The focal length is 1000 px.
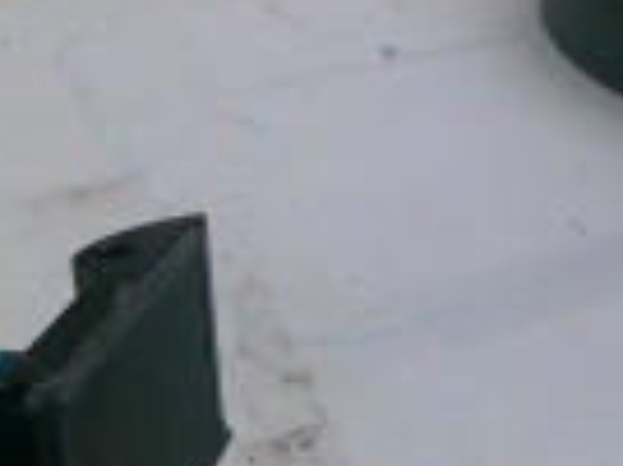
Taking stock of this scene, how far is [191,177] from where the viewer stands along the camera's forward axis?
0.27 meters

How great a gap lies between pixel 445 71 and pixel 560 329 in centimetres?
12.0

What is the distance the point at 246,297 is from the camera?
0.746 feet

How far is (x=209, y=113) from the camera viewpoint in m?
0.29

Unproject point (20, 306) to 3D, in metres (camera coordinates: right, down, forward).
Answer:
(-0.062, 0.016, 0.227)

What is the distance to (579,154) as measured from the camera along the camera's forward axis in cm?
27.1

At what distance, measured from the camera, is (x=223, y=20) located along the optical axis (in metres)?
0.34

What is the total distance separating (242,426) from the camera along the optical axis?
19.7 cm

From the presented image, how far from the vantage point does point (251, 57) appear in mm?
318

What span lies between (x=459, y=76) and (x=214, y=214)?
0.10m

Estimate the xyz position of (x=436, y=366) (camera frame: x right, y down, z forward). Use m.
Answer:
(0.027, 0.028, 0.207)

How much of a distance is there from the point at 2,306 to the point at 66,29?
134 mm

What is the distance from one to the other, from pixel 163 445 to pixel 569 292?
153 mm

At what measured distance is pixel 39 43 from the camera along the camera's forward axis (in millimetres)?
327

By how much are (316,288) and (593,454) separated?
7.4cm

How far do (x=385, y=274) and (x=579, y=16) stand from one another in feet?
0.40

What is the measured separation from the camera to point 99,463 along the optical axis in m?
0.08

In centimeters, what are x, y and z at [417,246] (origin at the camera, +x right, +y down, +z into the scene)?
(2.6, 0.3, 24.0)
